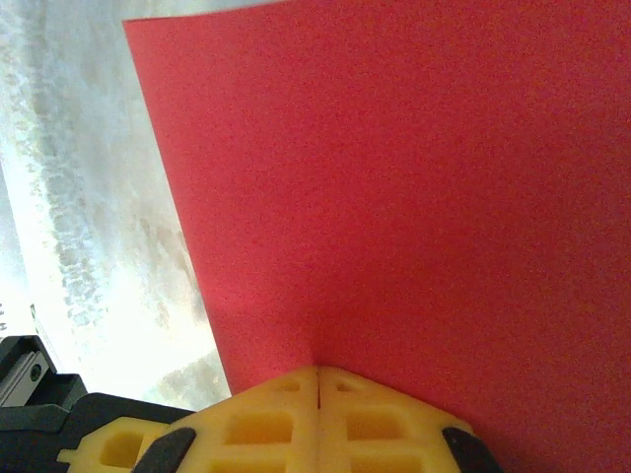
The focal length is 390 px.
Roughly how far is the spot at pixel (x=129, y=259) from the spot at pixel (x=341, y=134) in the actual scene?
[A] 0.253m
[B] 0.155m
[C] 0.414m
[B]
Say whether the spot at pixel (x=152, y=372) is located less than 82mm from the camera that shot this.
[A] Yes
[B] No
[B]
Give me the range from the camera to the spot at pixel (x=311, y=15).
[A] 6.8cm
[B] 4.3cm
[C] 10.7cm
[A]
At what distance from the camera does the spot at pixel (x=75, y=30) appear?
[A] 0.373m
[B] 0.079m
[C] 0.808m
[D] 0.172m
[D]
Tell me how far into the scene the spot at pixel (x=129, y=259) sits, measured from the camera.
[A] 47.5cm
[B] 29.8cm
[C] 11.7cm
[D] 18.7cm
[D]
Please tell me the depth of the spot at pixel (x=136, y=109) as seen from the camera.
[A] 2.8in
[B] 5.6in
[B]
